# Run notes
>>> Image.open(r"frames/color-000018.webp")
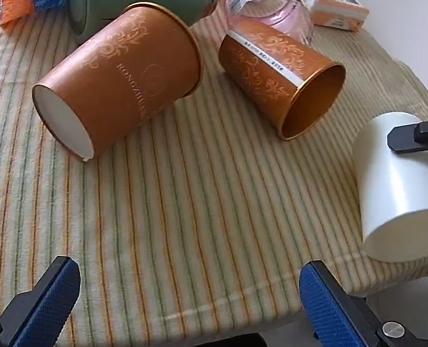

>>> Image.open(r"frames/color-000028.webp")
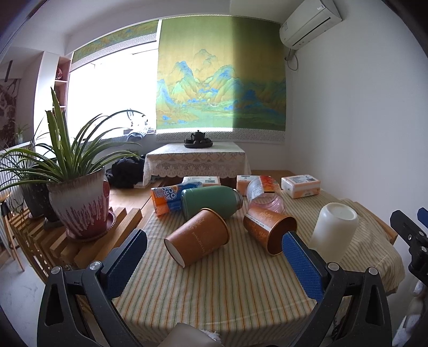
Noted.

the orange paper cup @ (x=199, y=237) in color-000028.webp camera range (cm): 22.5
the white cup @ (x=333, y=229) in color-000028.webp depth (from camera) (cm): 18.3
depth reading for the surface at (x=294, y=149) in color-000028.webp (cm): 171.9
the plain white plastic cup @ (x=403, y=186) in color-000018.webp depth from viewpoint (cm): 18.1
